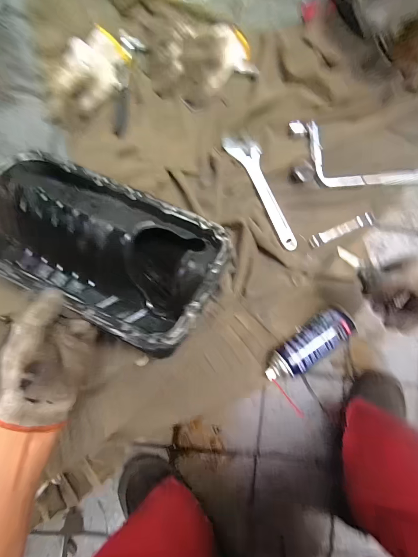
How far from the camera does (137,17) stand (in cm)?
50.6

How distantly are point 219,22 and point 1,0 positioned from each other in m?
0.39

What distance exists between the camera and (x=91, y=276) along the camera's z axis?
432mm

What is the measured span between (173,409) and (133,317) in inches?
8.05

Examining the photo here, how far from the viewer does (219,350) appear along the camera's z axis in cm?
52.5

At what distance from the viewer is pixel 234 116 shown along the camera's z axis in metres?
0.55

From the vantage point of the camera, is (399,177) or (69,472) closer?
(69,472)

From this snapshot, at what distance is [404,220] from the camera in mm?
584

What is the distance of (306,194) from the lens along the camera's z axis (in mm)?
568

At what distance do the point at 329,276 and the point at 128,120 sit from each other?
481mm

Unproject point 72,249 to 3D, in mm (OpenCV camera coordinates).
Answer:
(-209, -45, 431)

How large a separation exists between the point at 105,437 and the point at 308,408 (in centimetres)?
36.9

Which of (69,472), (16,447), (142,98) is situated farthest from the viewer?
(142,98)

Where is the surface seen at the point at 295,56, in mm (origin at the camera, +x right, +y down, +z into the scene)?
(165, -425, 539)

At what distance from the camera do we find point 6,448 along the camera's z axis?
29.0 centimetres

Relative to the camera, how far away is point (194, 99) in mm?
544

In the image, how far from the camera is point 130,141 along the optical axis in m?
0.53

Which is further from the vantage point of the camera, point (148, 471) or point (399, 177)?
point (399, 177)

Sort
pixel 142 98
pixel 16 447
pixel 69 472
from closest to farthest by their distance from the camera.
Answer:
1. pixel 16 447
2. pixel 69 472
3. pixel 142 98

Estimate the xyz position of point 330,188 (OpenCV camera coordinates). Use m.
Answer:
(0.247, -0.183, 0.572)

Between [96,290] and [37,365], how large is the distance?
157mm

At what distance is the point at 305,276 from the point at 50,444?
47.0cm
